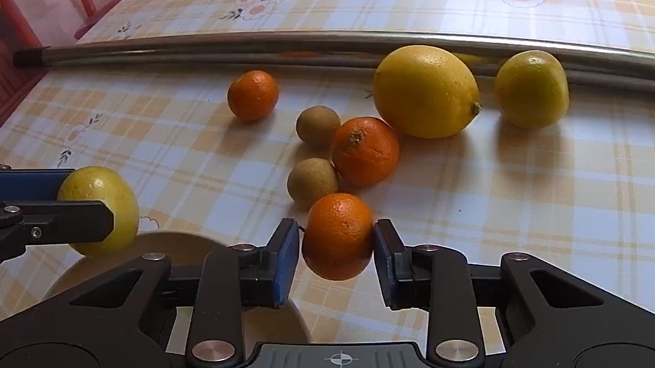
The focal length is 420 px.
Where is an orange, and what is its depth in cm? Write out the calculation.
Location: (338, 241)
Endpoints: (337, 193), (337, 280)
Size in pixels = 280 − 193 = 87 px
Real size ≈ 2.9 cm
Distance = focal length × real size ÷ size in pixels = 420 × 2.9 ÷ 87 = 14.0 cm
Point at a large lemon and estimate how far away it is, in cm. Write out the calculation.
Location: (424, 88)
Endpoints: (373, 92), (478, 92)
Size in pixels = 478 − 373 = 105 px
Real size ≈ 6.0 cm
Distance = focal length × real size ÷ size in pixels = 420 × 6.0 ÷ 105 = 24.0 cm
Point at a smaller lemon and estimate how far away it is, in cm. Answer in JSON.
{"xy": [532, 81], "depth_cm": 21.1}
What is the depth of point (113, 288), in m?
0.07
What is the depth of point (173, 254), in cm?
21.0
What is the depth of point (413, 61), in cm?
22.5
